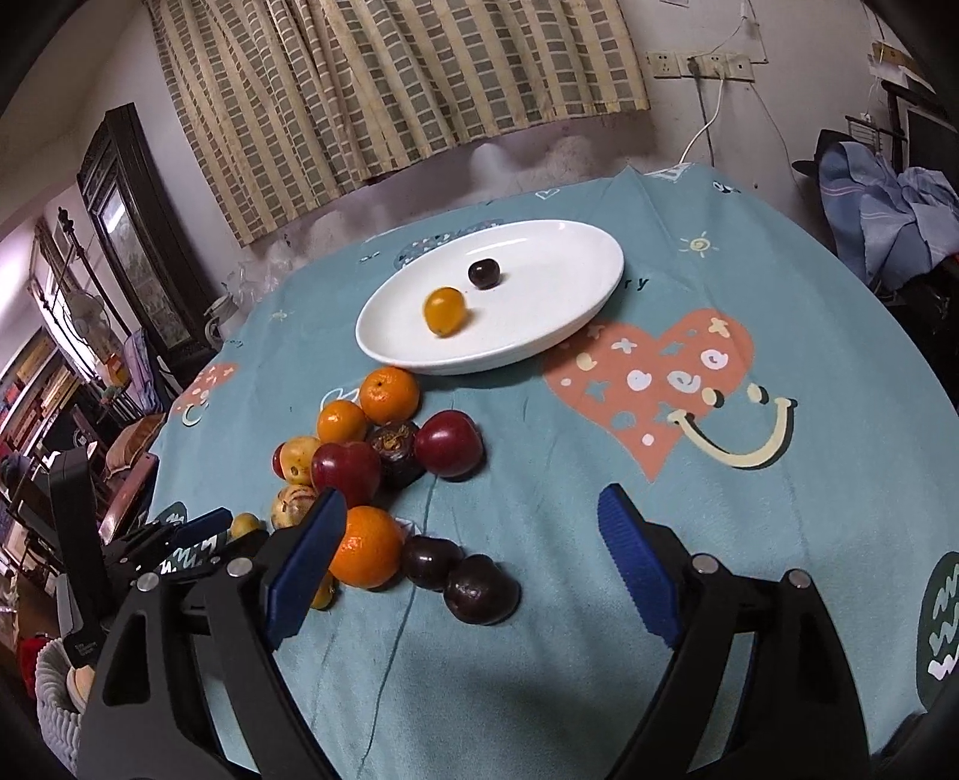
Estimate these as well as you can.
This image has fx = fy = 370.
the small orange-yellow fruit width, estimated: 4 centimeters
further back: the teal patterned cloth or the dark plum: the dark plum
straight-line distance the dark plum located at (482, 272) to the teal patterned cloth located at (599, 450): 23 centimeters
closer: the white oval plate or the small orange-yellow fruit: the white oval plate
